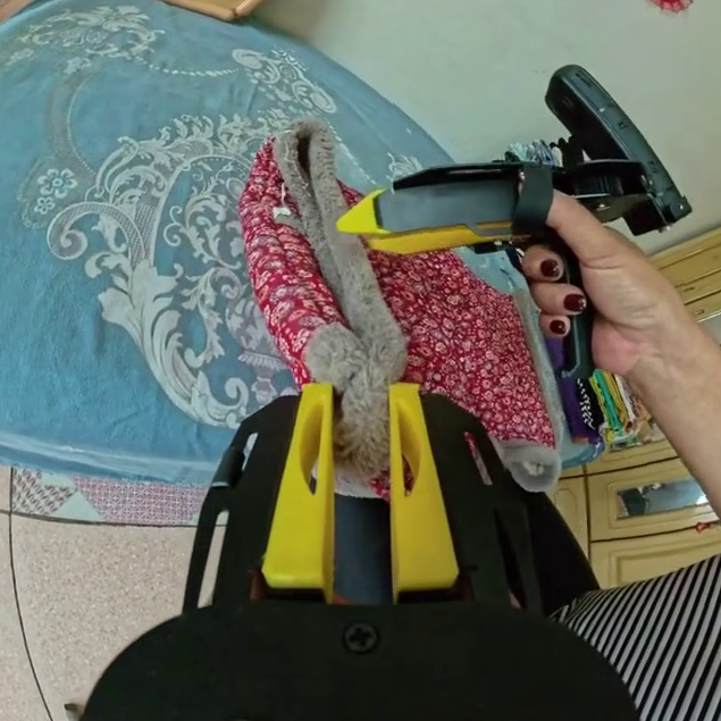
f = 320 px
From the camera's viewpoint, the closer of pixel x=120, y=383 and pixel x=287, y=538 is pixel x=287, y=538.
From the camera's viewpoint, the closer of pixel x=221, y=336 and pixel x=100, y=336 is pixel x=100, y=336.
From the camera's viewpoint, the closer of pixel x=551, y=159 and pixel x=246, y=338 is pixel x=246, y=338.
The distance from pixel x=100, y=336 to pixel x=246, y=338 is 137 millimetres.
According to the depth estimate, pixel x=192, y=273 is 289 millimetres from the camera.
